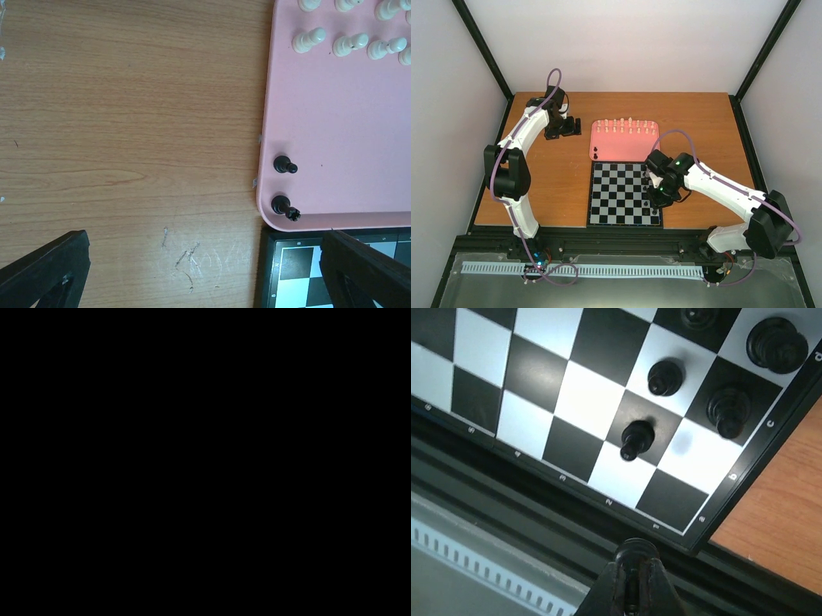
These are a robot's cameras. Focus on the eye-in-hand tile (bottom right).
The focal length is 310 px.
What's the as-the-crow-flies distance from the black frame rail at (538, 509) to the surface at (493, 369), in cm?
That's roughly 10.6 cm.

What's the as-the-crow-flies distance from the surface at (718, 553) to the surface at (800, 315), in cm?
That's roughly 15.8 cm.

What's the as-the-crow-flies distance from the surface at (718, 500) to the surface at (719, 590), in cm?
That's roughly 9.4 cm.

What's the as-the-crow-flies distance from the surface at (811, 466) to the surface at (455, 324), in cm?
That's roughly 20.1 cm.

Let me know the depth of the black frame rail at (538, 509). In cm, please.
The depth is 23.0 cm.

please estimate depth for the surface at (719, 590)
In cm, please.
Looks like 21.5 cm.

